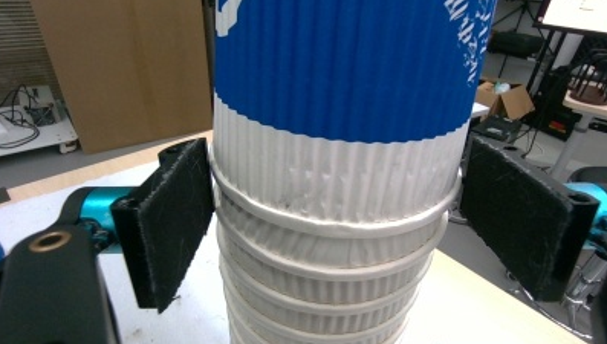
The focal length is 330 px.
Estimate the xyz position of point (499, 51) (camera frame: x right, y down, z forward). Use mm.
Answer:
(1580, -975, 2640)

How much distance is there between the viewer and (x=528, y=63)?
256.4 centimetres

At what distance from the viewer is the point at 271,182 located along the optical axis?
7.0cm

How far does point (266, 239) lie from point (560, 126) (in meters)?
2.979

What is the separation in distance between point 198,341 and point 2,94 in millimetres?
2317

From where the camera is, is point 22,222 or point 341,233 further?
point 22,222

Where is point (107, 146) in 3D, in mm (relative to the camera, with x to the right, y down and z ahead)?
(-1062, -141, 1820)

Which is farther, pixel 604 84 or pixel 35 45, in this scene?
pixel 35 45

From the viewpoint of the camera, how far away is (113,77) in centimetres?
167.1

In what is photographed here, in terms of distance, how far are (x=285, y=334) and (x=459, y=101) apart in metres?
0.073

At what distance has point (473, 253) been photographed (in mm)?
1436

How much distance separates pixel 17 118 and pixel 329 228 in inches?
92.92

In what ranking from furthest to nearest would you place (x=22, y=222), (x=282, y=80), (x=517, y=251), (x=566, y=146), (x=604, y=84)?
1. (x=566, y=146)
2. (x=604, y=84)
3. (x=22, y=222)
4. (x=517, y=251)
5. (x=282, y=80)

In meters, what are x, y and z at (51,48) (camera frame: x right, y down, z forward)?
(-1.114, -0.548, 1.486)

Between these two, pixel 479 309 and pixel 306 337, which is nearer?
pixel 306 337

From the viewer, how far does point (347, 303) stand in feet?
0.267

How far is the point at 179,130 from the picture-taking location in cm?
199.5

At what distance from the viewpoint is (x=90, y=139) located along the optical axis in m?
1.763

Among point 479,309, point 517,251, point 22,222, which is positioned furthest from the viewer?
point 22,222

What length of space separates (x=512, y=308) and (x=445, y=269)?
86mm

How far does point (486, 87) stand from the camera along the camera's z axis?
229.4 centimetres

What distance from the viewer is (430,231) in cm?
8.2

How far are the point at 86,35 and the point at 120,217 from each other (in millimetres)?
1855
